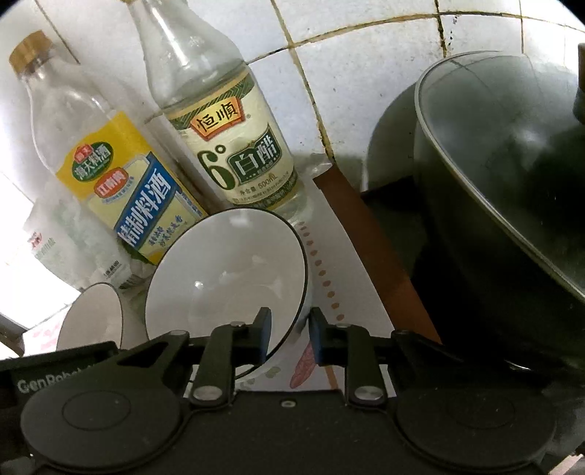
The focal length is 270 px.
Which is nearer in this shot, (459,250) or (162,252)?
(459,250)

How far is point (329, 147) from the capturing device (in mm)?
256

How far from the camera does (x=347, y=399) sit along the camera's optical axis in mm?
55

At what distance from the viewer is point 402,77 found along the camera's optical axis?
0.205 m

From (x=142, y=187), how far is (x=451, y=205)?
19.4cm

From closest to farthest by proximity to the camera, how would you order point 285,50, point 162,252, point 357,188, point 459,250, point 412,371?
1. point 412,371
2. point 459,250
3. point 285,50
4. point 162,252
5. point 357,188

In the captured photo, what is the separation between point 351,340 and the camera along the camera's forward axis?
0.277 ft

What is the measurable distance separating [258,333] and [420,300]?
4.77 inches

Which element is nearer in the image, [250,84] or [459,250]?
[459,250]

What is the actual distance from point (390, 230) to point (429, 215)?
93 mm

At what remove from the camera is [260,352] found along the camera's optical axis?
0.089m

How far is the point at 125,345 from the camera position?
6.57 inches

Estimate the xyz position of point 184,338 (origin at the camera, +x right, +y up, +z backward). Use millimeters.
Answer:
(-35, -29, -86)

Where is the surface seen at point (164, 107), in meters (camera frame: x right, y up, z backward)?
(-0.082, 0.097, -0.149)

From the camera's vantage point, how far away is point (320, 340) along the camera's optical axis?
0.096m

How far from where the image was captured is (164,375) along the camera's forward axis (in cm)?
6.2

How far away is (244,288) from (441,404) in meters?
0.150

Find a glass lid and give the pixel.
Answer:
(505, 190)
